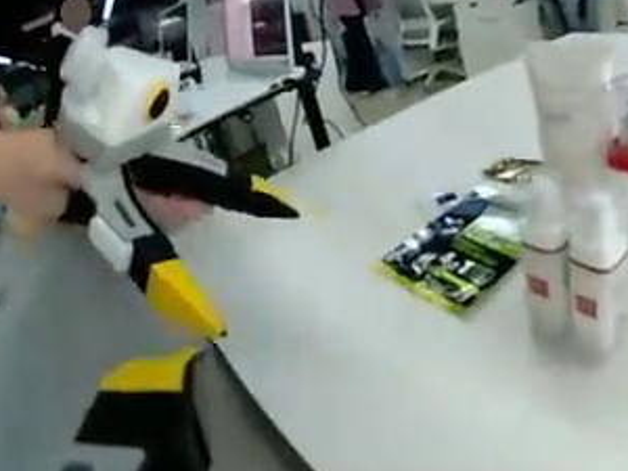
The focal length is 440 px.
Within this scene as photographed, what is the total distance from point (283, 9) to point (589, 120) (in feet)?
1.891

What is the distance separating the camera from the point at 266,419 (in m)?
0.316

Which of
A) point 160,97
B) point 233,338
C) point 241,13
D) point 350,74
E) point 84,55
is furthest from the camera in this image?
point 350,74

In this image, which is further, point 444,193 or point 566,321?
point 444,193

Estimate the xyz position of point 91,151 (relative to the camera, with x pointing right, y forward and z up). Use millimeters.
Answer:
(-148, 257, 45)

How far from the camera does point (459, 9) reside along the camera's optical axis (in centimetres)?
265.5

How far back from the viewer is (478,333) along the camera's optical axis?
11.67 inches

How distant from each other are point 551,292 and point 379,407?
135mm

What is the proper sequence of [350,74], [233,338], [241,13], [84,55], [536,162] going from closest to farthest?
[84,55] → [233,338] → [536,162] → [241,13] → [350,74]

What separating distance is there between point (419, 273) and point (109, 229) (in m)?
0.255

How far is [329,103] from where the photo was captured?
2.412 meters

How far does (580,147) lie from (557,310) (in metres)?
0.104

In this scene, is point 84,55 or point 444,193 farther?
point 444,193

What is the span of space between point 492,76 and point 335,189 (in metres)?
0.494

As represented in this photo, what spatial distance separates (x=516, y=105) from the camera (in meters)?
0.640

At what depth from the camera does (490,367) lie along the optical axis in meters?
0.269

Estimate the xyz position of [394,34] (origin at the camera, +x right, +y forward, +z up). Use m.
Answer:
(0.613, 3.308, 1.651)

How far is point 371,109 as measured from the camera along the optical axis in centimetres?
312.9

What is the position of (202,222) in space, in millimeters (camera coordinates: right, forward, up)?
(-167, 637, 13)

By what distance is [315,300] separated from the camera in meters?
0.402

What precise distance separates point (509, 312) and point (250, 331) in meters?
0.224

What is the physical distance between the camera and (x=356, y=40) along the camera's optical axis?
3.270 m
